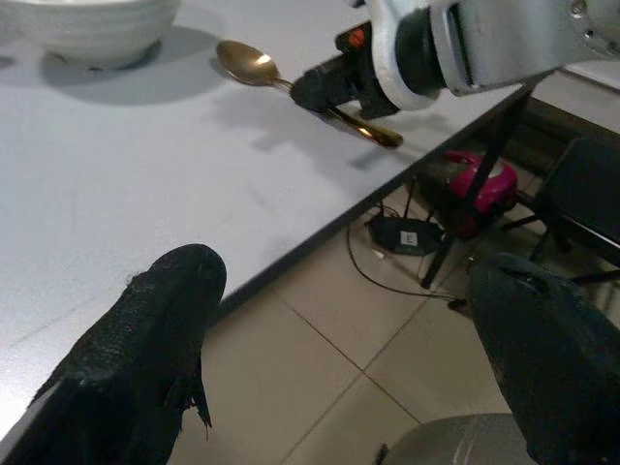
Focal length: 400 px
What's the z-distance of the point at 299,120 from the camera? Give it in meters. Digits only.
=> 0.286
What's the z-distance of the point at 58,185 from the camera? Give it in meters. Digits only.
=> 0.227
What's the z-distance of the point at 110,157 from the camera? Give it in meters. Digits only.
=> 0.246
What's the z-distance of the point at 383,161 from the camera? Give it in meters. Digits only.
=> 0.263
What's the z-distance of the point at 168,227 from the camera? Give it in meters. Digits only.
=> 0.214
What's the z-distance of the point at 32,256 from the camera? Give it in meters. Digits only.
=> 0.194
